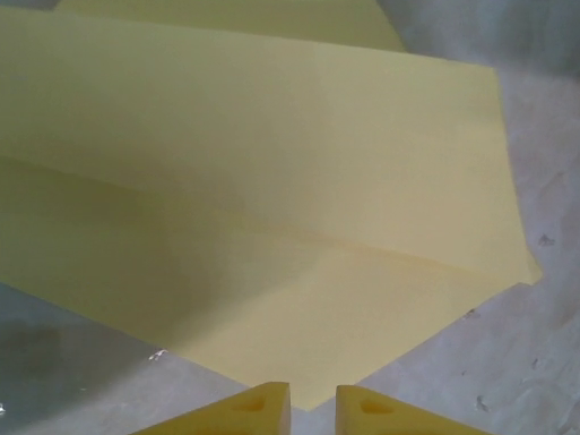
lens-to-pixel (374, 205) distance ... 12.5 centimetres.
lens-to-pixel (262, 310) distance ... 11.3 centimetres.
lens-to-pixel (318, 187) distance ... 11.3 centimetres.
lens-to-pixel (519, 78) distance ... 14.9 centimetres.
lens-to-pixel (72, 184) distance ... 8.2 centimetres.
